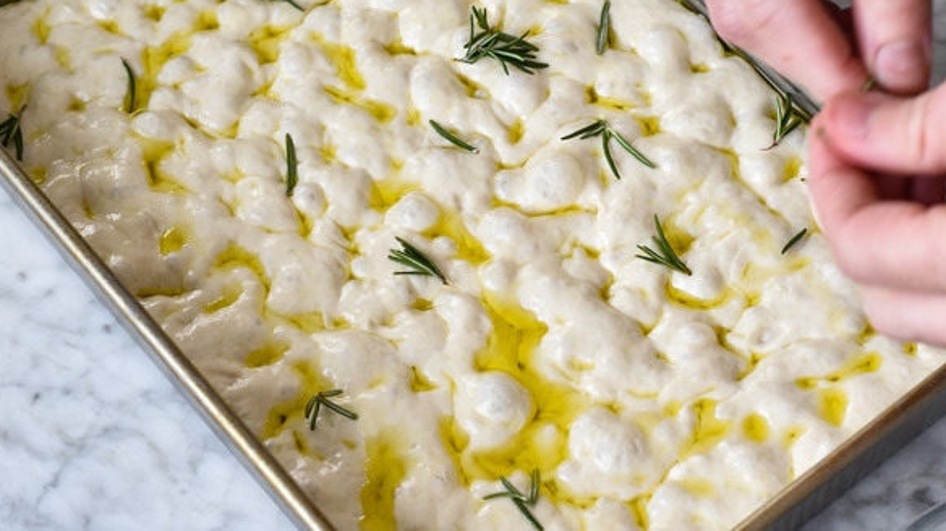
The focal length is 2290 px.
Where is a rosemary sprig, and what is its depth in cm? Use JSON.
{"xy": [605, 144], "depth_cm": 74.4}
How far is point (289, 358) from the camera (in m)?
0.704
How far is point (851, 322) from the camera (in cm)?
71.2
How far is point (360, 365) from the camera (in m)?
0.701
